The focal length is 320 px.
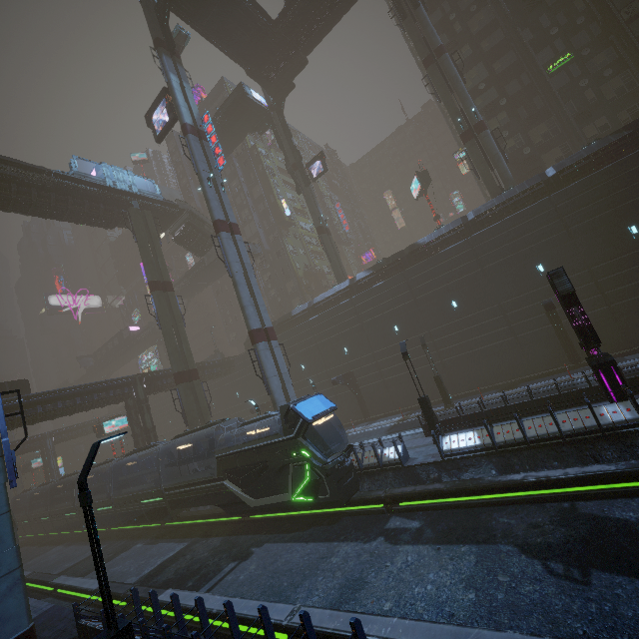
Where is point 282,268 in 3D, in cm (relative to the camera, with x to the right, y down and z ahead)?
(-618, -848, 5272)

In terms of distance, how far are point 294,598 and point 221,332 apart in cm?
5929

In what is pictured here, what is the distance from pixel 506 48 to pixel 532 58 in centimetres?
403

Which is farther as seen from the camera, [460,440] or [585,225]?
[585,225]

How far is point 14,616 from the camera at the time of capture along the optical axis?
388 inches

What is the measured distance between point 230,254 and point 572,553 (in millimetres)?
23180

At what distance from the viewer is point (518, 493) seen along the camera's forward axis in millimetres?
11250

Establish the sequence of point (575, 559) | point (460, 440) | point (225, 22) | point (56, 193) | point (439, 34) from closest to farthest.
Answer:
1. point (575, 559)
2. point (460, 440)
3. point (56, 193)
4. point (225, 22)
5. point (439, 34)

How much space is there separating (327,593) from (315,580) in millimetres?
1053

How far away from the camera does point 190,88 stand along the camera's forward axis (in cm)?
2825

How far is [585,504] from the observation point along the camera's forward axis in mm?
9820

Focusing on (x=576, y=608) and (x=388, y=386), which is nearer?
(x=576, y=608)

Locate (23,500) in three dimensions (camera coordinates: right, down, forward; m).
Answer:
(-39.67, 24.28, 42.81)

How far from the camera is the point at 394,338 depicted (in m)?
30.8

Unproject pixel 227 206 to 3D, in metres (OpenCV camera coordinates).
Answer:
(-7.47, -9.16, 25.83)

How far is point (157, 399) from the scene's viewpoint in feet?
179

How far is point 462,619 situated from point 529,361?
22.0 m

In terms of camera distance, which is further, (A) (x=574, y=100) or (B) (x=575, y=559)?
(A) (x=574, y=100)

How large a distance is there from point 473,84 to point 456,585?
4362 cm

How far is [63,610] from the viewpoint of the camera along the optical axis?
13.4m

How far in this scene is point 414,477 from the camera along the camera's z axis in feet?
48.8

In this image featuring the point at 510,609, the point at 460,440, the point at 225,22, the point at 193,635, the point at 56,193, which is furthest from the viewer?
the point at 225,22

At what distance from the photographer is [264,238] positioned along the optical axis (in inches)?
2104
